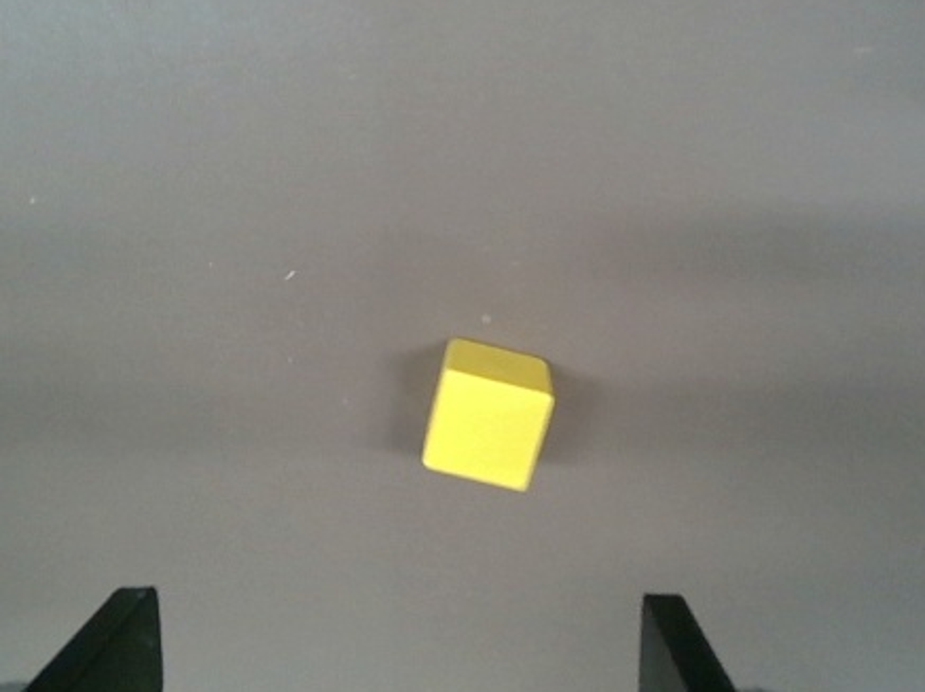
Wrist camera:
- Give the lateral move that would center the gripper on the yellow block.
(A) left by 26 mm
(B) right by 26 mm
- (B) right by 26 mm
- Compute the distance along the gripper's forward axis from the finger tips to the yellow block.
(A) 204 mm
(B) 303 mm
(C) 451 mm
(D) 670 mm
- (A) 204 mm
